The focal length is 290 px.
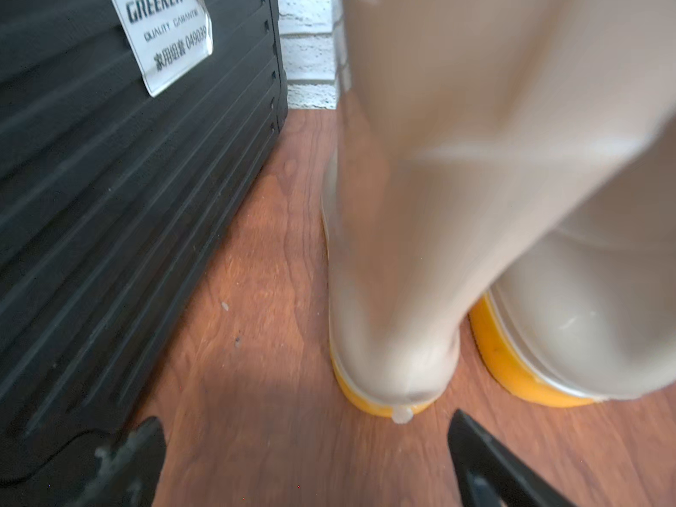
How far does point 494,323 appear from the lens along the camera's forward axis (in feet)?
0.52

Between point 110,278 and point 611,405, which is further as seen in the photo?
point 611,405

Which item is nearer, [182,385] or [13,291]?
[13,291]

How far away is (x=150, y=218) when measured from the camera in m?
0.13

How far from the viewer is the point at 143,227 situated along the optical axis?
0.412ft

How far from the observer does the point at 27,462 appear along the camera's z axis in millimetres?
85

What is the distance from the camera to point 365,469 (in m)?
0.14

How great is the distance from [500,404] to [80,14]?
0.764ft

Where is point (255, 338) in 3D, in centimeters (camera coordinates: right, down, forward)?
(-5.1, 4.9, 17.3)

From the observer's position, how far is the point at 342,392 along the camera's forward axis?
6.12 inches

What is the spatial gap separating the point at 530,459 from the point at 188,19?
0.846ft

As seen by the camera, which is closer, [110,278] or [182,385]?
[110,278]

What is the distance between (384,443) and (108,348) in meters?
0.13

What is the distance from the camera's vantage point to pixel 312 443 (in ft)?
0.46

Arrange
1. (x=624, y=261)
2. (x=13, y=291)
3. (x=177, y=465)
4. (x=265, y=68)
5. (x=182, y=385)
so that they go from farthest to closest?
(x=265, y=68) > (x=182, y=385) > (x=177, y=465) > (x=624, y=261) > (x=13, y=291)

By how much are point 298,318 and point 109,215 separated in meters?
0.11

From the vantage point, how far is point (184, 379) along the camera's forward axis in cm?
15.5

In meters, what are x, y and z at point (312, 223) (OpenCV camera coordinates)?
(-0.022, -0.023, 0.238)

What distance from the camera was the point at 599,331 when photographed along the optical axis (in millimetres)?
111

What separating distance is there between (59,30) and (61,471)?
0.14 m

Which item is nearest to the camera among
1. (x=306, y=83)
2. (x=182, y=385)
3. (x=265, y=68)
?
(x=182, y=385)

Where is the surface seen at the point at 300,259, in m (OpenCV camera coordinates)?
(-0.029, 0.005, 0.213)

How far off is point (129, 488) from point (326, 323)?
12.4 centimetres
